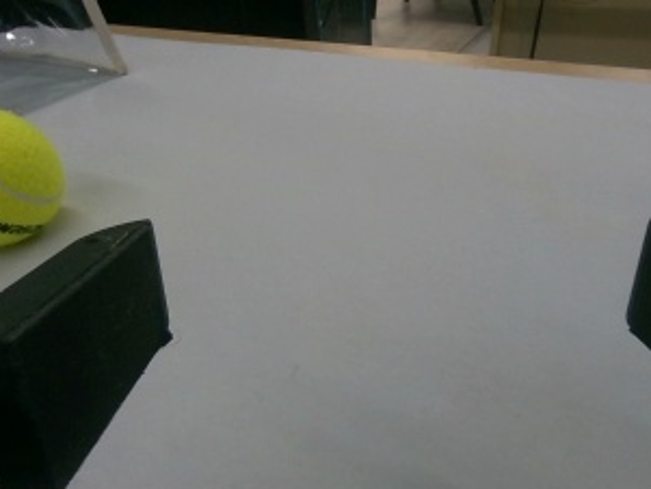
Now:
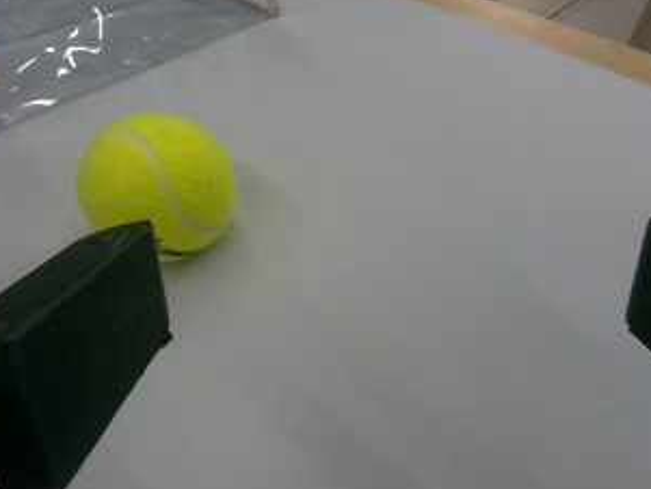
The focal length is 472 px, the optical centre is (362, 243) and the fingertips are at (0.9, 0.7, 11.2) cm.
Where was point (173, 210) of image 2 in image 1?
out of view
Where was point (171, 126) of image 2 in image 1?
out of view
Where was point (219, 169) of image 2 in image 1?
[36, 143]
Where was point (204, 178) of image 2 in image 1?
[17, 148]
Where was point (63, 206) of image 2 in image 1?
out of view
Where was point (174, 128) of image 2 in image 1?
out of view
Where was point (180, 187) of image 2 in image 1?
out of view
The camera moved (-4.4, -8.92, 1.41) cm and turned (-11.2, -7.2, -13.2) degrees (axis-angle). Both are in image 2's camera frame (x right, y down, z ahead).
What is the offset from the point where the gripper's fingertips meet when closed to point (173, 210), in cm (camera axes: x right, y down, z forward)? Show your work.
Match in image 1: out of view, so can't triangulate
Depth ≈ 19.3 cm
Right of the camera = (x - centre x) × depth / focal length = (173 - 362) × 19.3 / 472 = -7.7 cm
Down from the camera = (y - centre y) × depth / focal length = (210 - 243) × 19.3 / 472 = -1.3 cm
Offset = (right, down, depth) - fingertips = (-7.7, -1.3, 19.3) - (0.9, 0.7, 11.2) = (-8.6, -2.0, 8.1) cm
Between the fingers? no
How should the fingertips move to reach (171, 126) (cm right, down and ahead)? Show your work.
Match in image 1: out of view, so can't triangulate
Depth ≈ 19.9 cm
Right of the camera = (x - centre x) × depth / focal length = (171 - 362) × 19.9 / 472 = -8.1 cm
Down from the camera = (y - centre y) × depth / focal length = (126 - 243) × 19.9 / 472 = -4.9 cm
Offset = (right, down, depth) - fingertips = (-8.1, -4.9, 19.9) - (0.9, 0.7, 11.2) = (-9.0, -5.6, 8.7) cm
Between the fingers? no
